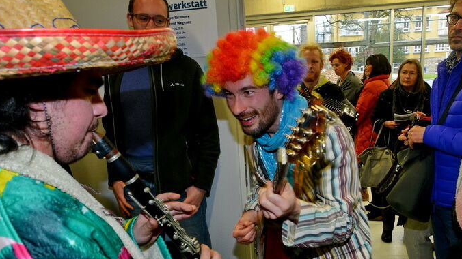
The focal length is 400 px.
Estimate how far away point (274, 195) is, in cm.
85.4
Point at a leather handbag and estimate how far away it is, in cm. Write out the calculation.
Pixel: (413, 184)
Edge pixels: (410, 217), (416, 148)
Apparent size = √((416 − 410)² + (217 − 148)²) = 69 px
Real size ≈ 23.8 cm
Depth = focal length × real size ÷ apparent size = 400 × 23.8 ÷ 69 = 138.0 cm
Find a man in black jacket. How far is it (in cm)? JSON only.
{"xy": [164, 121], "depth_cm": 144.7}
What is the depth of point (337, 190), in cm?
100.2
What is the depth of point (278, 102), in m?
1.225
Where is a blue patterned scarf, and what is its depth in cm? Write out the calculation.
Pixel: (281, 133)
Edge pixels: (266, 174), (299, 95)
Apparent size = √((299 − 266)² + (174 − 95)²) = 86 px
Real size ≈ 25.5 cm
Depth = focal length × real size ÷ apparent size = 400 × 25.5 ÷ 86 = 118.6 cm
